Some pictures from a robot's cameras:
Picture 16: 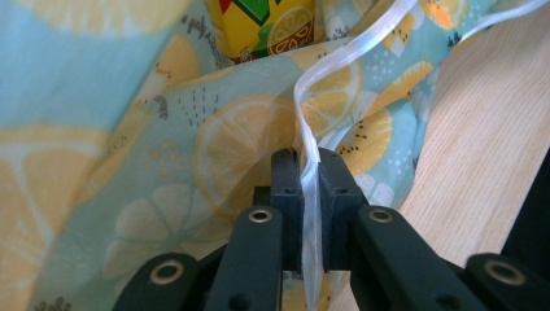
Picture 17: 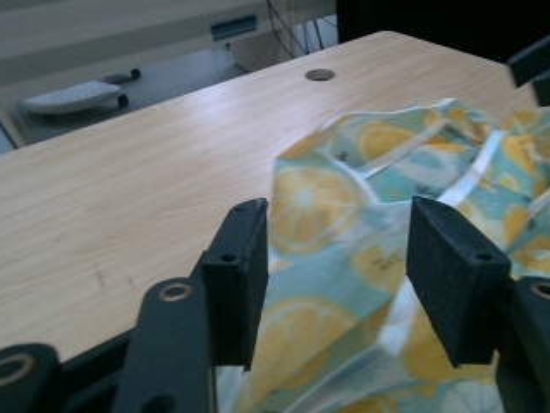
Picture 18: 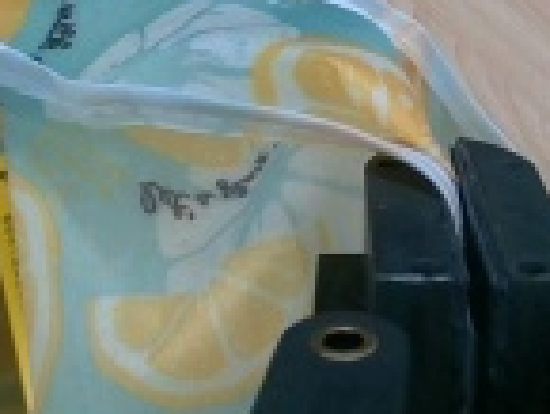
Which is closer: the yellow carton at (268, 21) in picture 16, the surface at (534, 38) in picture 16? The yellow carton at (268, 21) in picture 16.
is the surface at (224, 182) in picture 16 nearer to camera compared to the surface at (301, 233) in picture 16 No.
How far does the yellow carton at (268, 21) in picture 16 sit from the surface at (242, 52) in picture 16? About 0.022 metres.
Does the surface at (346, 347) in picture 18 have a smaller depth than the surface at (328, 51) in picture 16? Yes.
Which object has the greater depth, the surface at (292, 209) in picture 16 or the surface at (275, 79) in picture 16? The surface at (275, 79) in picture 16.
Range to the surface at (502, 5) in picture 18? About 0.368 metres.
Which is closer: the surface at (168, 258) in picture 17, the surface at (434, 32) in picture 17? The surface at (168, 258) in picture 17.
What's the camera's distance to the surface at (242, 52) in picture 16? About 0.162 metres.
